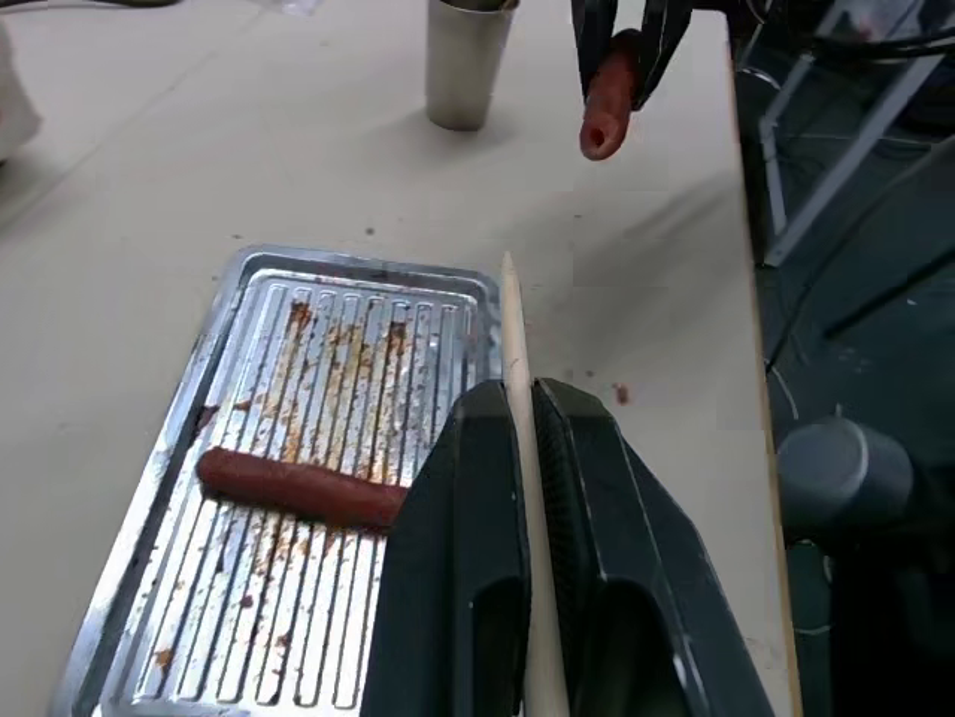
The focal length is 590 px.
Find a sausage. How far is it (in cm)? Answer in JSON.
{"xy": [309, 492], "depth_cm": 22.4}
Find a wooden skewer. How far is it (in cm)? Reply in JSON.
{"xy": [545, 690], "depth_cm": 6.4}
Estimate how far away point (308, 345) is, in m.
0.284
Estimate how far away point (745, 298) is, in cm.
34.7
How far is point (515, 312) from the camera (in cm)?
12.9
